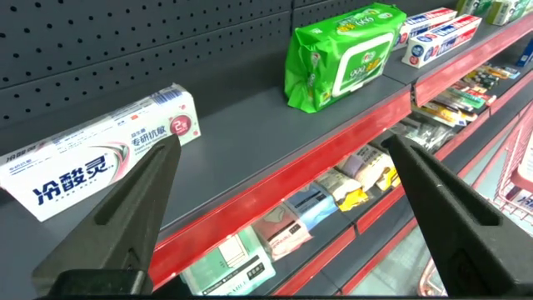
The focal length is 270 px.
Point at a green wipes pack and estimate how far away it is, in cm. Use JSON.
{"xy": [341, 47], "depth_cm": 33.6}
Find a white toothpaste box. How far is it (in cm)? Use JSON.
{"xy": [448, 36], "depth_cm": 49.9}
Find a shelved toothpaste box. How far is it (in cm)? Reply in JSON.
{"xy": [311, 203], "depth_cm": 73.6}
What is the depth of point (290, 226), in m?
0.694
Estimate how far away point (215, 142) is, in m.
0.354
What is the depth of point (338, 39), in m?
0.333
